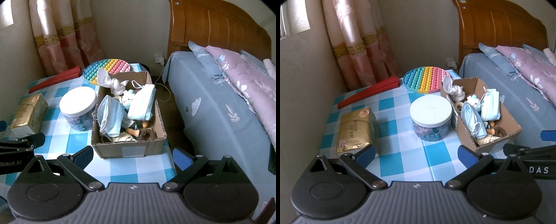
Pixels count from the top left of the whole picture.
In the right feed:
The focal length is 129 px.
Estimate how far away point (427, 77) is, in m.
0.497
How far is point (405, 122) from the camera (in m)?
0.350
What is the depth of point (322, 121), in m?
0.369
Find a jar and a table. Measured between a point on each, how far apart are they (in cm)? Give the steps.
Jar: pixel (431, 118), depth ≈ 25.7 cm
Table: pixel (435, 155), depth ≈ 27.0 cm
Gap in the image plane ≈ 8.1 cm
Depth gap = 27.0 − 25.7 = 1.3 cm
Straight-line distance = √(gap in the image plane² + depth gap²) = √(8.1² + 1.3²) = 8.2 cm
